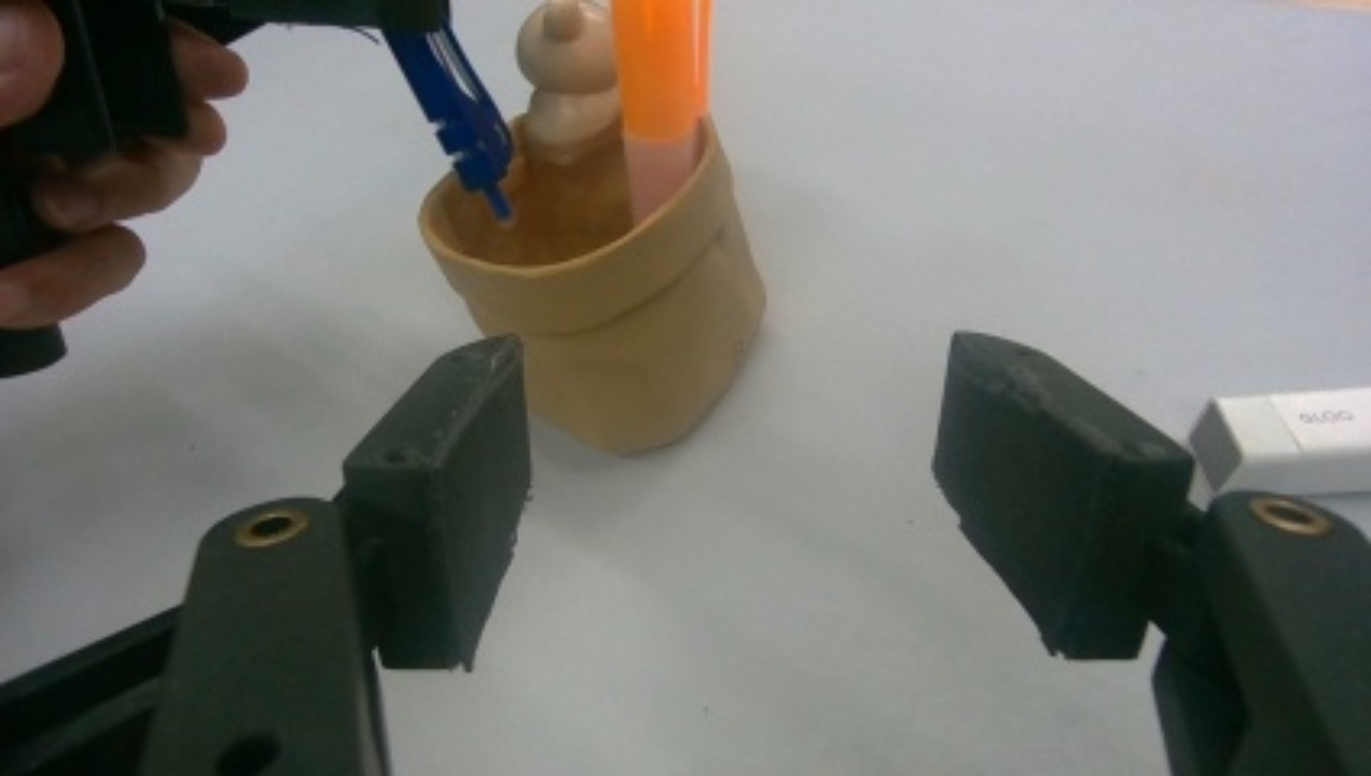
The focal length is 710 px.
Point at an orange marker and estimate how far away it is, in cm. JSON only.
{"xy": [661, 85], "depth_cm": 14.5}
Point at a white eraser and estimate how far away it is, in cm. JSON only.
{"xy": [1295, 441], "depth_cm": 15.8}
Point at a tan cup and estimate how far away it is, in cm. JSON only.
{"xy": [625, 344], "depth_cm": 17.1}
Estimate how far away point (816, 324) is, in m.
0.230
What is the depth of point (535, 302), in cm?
15.6
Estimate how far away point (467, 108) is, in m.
0.161
